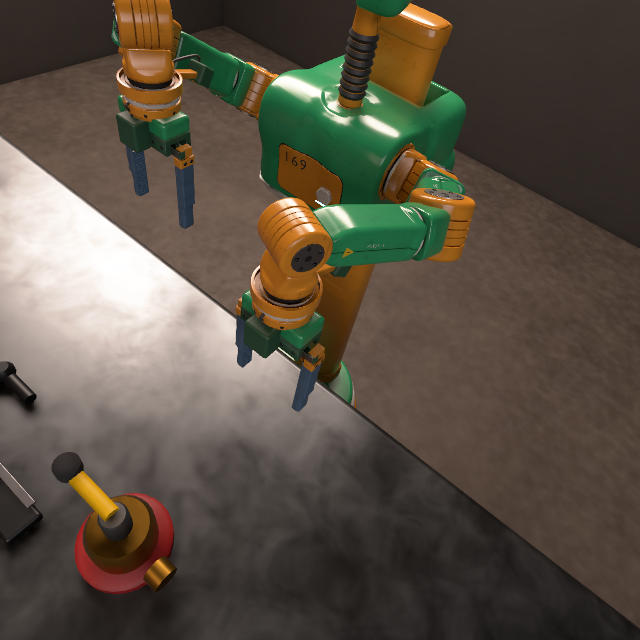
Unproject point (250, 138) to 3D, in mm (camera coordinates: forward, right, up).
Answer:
(2654, -382, 997)

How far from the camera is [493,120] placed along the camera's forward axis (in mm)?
2712

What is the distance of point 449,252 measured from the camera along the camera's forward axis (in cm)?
52.7

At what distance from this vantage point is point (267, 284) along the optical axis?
1.447 feet

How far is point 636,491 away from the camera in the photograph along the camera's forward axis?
1.675m

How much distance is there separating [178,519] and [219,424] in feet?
0.412

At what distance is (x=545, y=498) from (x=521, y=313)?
83.3 cm

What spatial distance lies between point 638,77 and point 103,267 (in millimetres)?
2523

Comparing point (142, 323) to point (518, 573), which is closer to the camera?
point (518, 573)

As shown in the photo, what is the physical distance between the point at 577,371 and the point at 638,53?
4.800ft

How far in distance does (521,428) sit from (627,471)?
390 millimetres

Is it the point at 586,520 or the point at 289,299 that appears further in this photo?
the point at 586,520

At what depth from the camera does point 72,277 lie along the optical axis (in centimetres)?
74.6

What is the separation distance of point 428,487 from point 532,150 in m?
2.565

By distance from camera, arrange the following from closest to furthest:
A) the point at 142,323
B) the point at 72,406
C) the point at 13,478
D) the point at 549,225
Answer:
the point at 13,478 < the point at 72,406 < the point at 142,323 < the point at 549,225

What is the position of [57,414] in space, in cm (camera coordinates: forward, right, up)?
(60.7, -33.0, -11.9)

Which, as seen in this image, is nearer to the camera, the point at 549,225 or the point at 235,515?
the point at 235,515

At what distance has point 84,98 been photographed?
8.634ft

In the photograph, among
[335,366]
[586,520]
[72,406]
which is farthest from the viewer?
[586,520]

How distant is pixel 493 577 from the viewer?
571 mm

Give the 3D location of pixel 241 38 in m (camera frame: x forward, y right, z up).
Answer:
(3.432, -0.558, 2.000)

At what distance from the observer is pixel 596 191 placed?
258.4 centimetres

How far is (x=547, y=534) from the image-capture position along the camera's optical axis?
152.6cm
